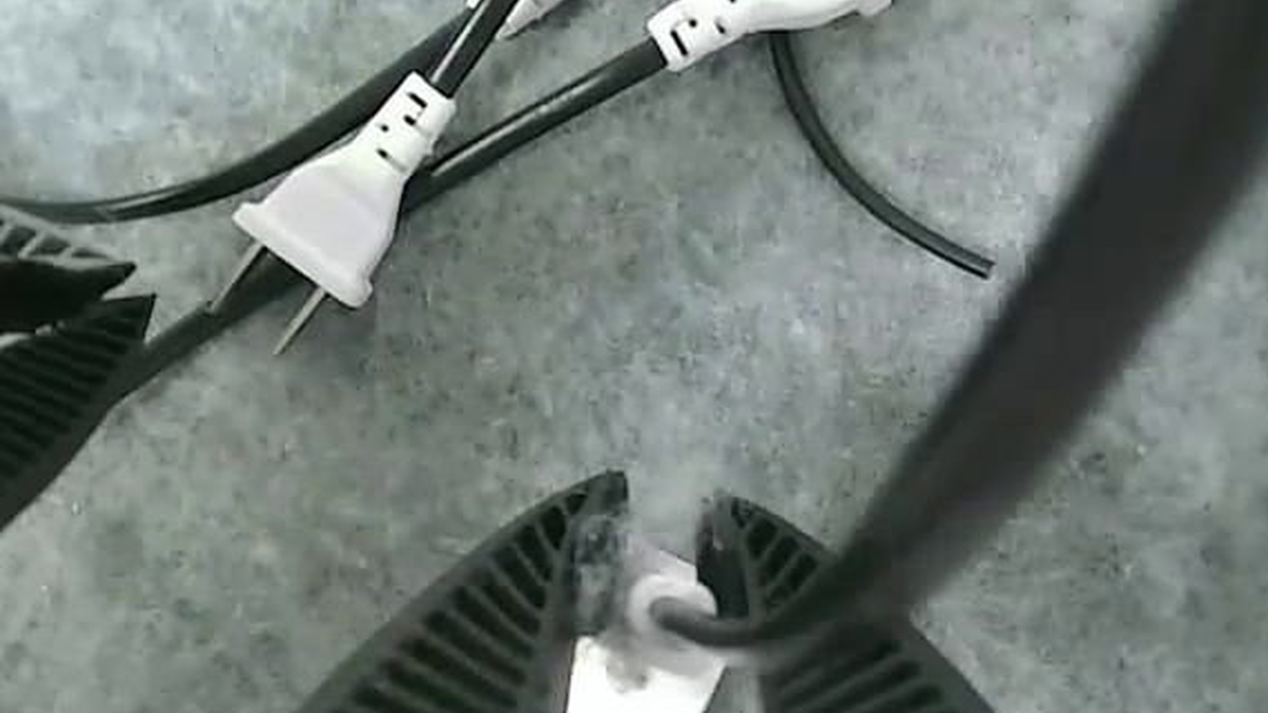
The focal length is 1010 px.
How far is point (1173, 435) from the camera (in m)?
0.167
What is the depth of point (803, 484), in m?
0.173
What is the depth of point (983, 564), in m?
0.168
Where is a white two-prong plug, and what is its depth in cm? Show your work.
Position in the image: (328, 219)
Edges: (304, 165), (379, 262)
Apparent size = √((379 − 304)² + (262 − 165)²) = 123 px
Actual size ≈ 2.0 cm
Depth = focal length × actual size / apparent size = 1010 × 2.0 / 123 = 16.4 cm
